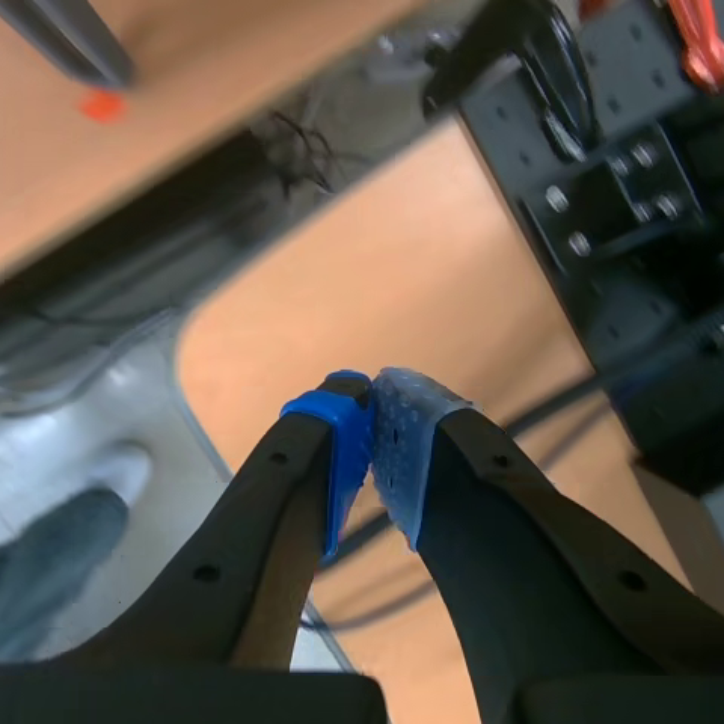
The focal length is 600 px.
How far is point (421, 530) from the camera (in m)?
0.112
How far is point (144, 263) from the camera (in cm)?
57.0
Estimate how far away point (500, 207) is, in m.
0.365
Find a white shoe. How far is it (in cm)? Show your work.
Position in the image: (121, 468)
Edges: (95, 457), (149, 482)
Span in pixels = √((149 - 95)² + (482 - 457)²) = 60 px
Real span ≈ 11.7 cm
Distance from the camera = focal length · real span / span in pixels = 600 · 11.7 / 60 = 117.0 cm
